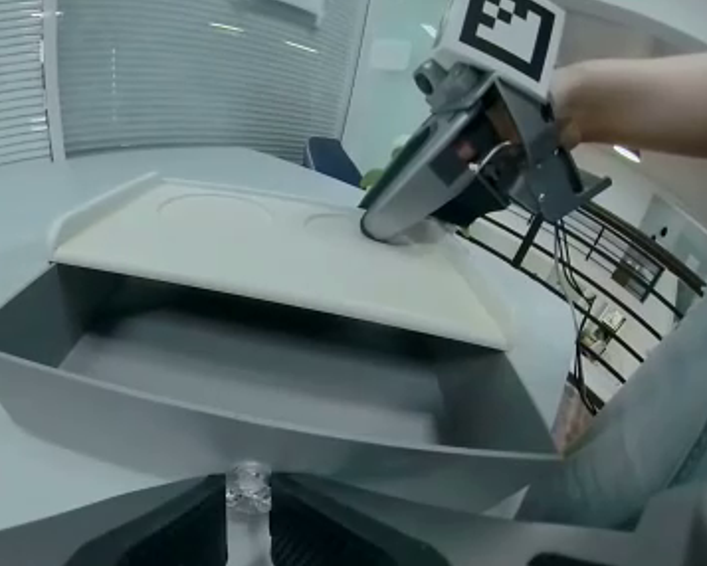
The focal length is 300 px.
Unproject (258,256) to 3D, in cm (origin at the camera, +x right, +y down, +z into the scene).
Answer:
(-4.7, -1.5, 14.6)

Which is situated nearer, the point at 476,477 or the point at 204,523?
the point at 204,523

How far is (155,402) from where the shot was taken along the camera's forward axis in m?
0.077

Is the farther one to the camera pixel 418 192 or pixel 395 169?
pixel 395 169

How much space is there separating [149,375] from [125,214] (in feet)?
0.336

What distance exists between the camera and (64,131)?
49.3 cm

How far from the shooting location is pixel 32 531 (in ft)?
0.075

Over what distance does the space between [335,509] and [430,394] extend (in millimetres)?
138

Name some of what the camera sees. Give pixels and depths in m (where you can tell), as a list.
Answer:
- open drawer (208, 410): 0.082 m
- small clear knob (248, 489)

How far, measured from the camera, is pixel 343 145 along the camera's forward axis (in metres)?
1.354

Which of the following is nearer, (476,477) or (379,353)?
(476,477)

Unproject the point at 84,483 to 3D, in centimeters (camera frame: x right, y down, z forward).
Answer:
(-11.0, 8.7, 7.4)

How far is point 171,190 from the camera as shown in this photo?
20.1 centimetres

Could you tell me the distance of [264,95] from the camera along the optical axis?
94.0 centimetres

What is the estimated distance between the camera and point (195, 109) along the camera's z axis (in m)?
0.771

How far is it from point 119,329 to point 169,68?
0.882 meters

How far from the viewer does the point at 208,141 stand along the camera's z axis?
2.809ft

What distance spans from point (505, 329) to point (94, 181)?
60.8cm
